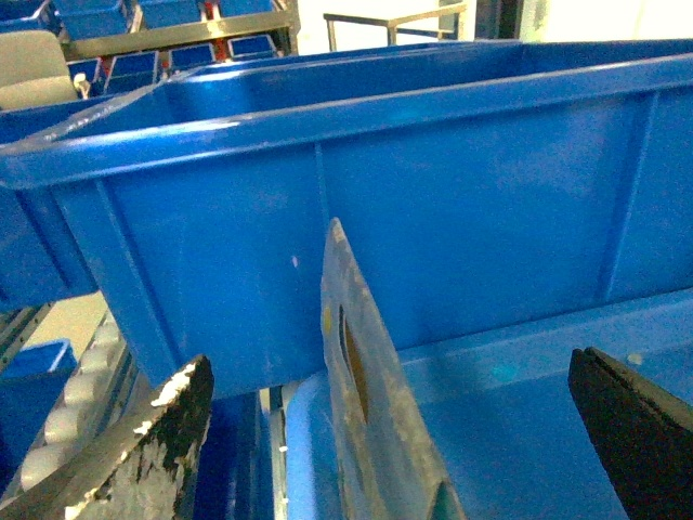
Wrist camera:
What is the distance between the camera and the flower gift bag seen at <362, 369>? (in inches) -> 4.7 in.
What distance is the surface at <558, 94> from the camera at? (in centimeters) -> 22.5 cm.
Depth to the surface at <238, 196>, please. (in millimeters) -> 218 mm.
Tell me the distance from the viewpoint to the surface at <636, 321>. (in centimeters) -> 29.9 cm.
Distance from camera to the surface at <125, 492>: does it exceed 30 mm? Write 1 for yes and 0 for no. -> 1
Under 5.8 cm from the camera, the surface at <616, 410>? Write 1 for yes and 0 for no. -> 0
